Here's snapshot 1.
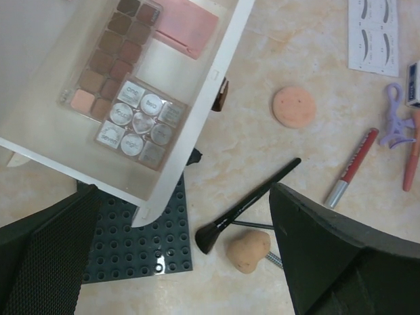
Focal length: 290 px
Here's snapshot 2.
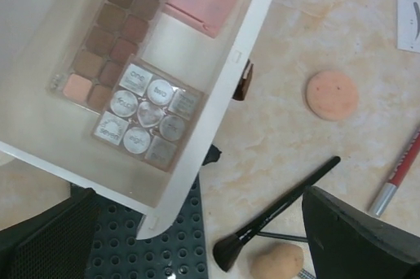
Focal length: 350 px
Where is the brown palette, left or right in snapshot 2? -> Left
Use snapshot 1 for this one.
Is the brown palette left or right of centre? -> Left
